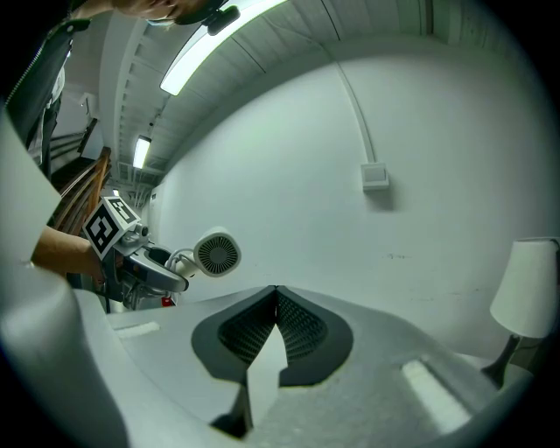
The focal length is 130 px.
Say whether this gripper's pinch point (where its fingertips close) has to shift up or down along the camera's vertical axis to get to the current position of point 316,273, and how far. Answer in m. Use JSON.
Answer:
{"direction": "down", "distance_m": 0.146}

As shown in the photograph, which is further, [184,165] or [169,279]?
[184,165]

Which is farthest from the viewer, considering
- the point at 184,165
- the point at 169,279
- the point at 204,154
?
the point at 184,165

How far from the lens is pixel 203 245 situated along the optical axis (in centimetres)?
17.5

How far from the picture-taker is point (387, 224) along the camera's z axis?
0.360 m

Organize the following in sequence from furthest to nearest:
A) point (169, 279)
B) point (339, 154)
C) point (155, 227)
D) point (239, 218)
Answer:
1. point (155, 227)
2. point (239, 218)
3. point (339, 154)
4. point (169, 279)

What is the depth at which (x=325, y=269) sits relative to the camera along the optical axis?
459 millimetres

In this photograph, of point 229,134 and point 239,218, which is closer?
point 239,218

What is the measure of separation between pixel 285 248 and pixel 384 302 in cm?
42.5

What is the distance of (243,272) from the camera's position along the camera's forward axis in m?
0.676

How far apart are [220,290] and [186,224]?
774mm

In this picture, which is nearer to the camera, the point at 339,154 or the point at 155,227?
the point at 339,154

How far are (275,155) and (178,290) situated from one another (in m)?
0.665

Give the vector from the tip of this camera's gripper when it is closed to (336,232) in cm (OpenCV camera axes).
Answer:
(21.5, -1.4, 34.5)

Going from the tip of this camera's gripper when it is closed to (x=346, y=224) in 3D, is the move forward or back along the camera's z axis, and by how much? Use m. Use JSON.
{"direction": "forward", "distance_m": 0.329}

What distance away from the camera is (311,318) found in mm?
61

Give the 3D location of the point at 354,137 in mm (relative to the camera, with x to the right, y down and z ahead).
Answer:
(303, -332, 430)

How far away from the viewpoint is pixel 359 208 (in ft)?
1.362

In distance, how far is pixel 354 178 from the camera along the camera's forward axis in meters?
0.429

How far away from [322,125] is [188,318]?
70.9 cm

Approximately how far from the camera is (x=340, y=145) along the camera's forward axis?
0.461m

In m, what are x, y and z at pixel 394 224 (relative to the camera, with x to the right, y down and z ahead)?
(0.374, 0.010, 0.348)

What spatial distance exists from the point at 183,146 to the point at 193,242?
1739 mm

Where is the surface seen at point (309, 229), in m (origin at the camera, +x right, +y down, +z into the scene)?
(0.120, 0.033, 0.508)

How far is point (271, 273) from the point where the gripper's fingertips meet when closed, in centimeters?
51.1

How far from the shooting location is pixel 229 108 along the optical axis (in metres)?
1.002

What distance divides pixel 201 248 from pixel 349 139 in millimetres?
603
